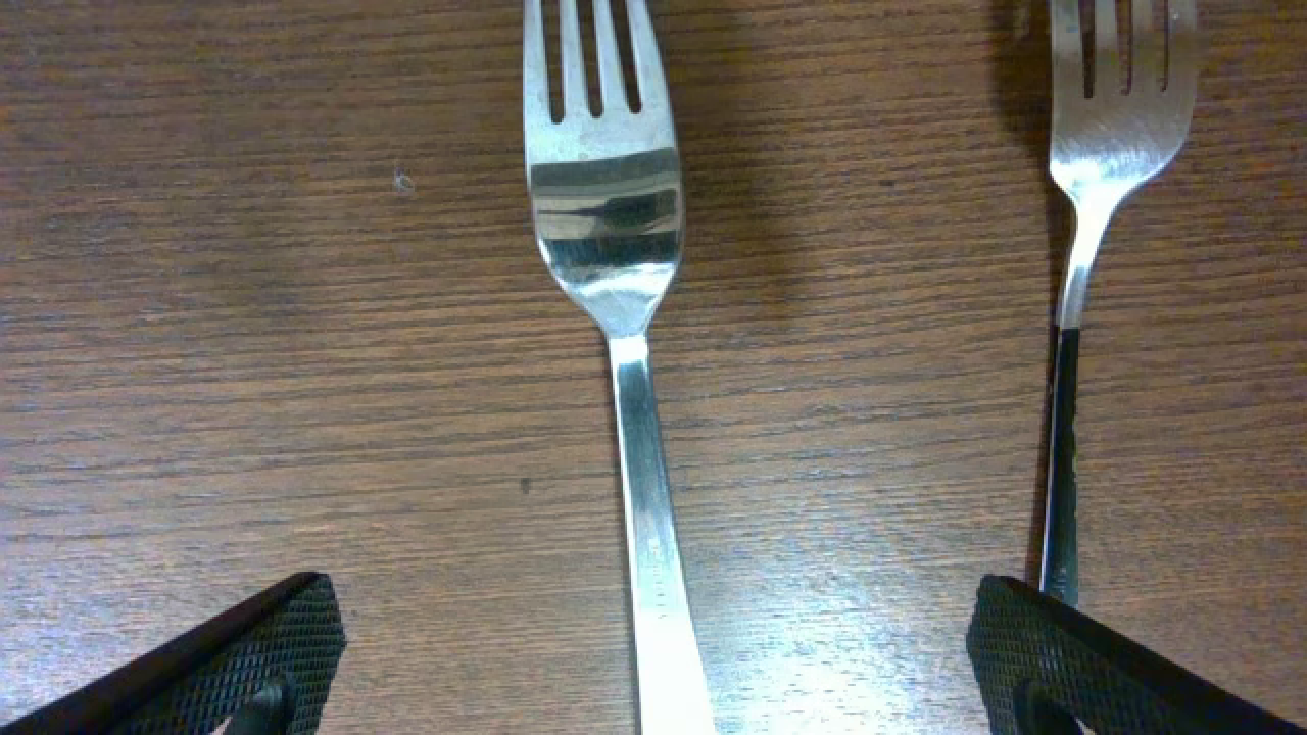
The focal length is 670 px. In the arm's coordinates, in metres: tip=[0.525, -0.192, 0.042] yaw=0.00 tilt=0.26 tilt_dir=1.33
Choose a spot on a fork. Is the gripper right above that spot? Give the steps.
Fork: pixel (1118, 129)
Going straight down, the gripper lands at: (634, 490)
Gap right in the image ≈ 0.086 m
Gap up in the image ≈ 0.072 m
Image right, in the arm's axes = (cos(yaw), sin(yaw)) = (cos(0.00), sin(0.00)) = (1.000, 0.000)
Image up, in the arm's axes = (-sin(yaw), cos(yaw)) = (0.000, 1.000)
Move = gap right · image right + gap up · image up = 0.086 · (1.000, 0.000) + 0.072 · (0.000, 1.000) = (0.086, 0.072) m
Goal = tip + move = (0.525, -0.192) + (0.086, 0.072) = (0.611, -0.120) m
Distance to move = √(0.086² + 0.072²) = 0.112 m
Lined up (within 0.02 m)? 0.112 ≥ 0.02, so no
